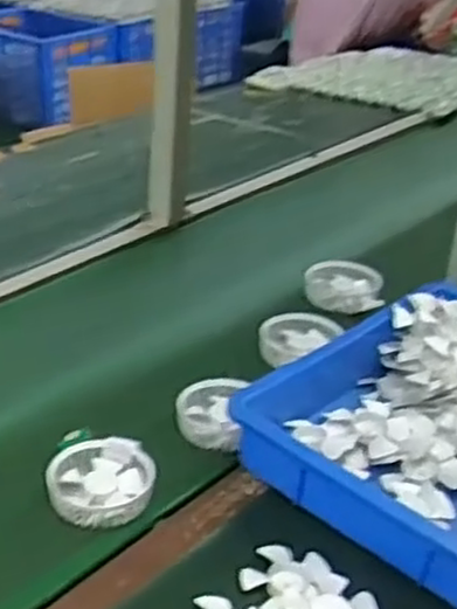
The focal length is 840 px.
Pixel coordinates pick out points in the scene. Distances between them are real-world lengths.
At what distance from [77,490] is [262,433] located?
169 millimetres

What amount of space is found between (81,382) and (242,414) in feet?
0.757

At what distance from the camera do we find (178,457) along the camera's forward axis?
0.795 m

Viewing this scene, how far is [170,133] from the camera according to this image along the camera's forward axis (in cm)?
121.3

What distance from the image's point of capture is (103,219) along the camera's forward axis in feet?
4.054

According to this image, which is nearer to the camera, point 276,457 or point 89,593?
point 89,593

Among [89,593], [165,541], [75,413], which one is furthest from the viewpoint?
[75,413]

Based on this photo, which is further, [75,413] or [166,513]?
[75,413]

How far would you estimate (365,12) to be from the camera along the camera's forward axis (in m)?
2.575

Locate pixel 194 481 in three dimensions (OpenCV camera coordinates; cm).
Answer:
(-3.2, 16.3, 76.5)

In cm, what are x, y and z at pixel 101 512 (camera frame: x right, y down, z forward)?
(-10.9, 17.9, 70.3)

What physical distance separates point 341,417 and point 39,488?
0.981ft

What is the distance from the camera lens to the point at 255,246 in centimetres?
125.1

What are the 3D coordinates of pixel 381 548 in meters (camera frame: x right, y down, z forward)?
(0.124, 0.199, 0.680)

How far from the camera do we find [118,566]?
636 millimetres

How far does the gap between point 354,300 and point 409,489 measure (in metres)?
0.392

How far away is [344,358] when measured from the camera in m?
0.877

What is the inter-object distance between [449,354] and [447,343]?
16mm

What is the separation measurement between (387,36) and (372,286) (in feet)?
5.833

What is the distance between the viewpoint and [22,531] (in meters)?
0.711

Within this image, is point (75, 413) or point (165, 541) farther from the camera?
point (75, 413)

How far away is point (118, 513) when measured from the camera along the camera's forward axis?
707 millimetres

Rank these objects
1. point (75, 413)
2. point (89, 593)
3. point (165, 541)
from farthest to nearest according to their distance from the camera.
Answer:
point (75, 413), point (165, 541), point (89, 593)
